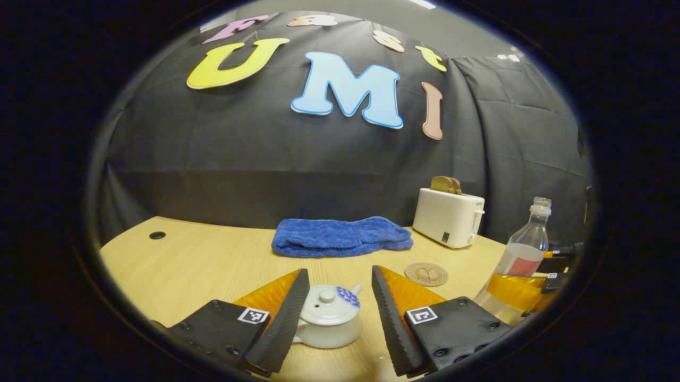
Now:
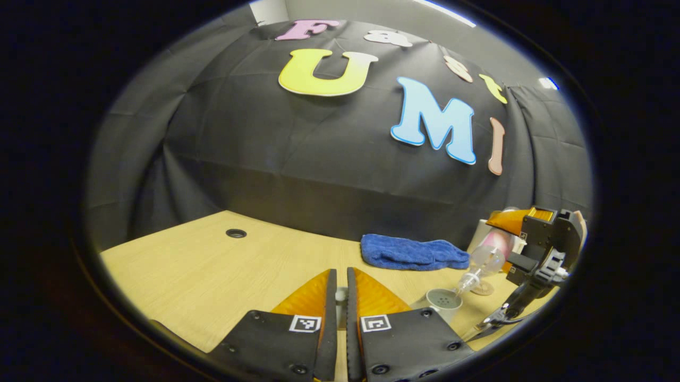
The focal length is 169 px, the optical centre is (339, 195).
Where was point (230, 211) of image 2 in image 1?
[159, 217]
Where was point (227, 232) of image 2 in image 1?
[150, 235]
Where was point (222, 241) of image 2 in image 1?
[145, 244]
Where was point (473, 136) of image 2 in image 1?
[398, 99]
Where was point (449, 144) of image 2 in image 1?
[365, 109]
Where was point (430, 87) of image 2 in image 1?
[345, 57]
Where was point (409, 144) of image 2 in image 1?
[314, 115]
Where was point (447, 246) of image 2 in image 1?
[383, 223]
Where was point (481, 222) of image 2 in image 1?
[422, 191]
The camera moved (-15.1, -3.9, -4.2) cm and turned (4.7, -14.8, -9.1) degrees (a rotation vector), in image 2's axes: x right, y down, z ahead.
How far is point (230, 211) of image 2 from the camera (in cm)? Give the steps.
In image 1: (159, 217)
Lens distortion: too large to triangulate
Estimated depth ≈ 54.3 cm
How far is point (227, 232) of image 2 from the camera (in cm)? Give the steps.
In image 1: (150, 235)
Lens distortion: too large to triangulate
Estimated depth ≈ 37.4 cm
